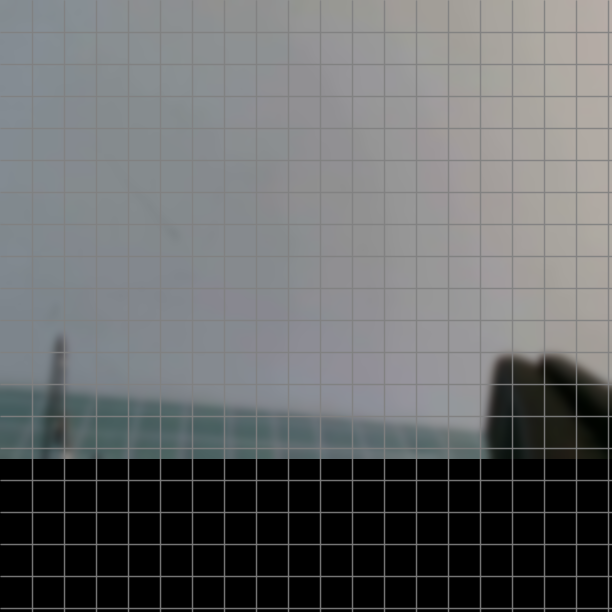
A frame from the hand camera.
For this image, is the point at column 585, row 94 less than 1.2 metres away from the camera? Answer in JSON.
{"value": true}
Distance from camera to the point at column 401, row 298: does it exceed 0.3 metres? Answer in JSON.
{"value": true}
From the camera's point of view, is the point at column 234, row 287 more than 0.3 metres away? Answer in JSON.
{"value": true}
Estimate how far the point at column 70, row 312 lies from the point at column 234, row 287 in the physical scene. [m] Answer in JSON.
{"value_m": 0.171}
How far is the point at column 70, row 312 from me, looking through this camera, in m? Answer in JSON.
{"value_m": 0.605}
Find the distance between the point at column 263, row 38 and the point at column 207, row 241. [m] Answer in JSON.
{"value_m": 0.206}
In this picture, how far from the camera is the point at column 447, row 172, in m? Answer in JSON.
{"value_m": 0.601}
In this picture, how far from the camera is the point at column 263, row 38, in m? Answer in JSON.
{"value_m": 0.543}
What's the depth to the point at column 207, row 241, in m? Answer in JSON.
{"value_m": 0.595}
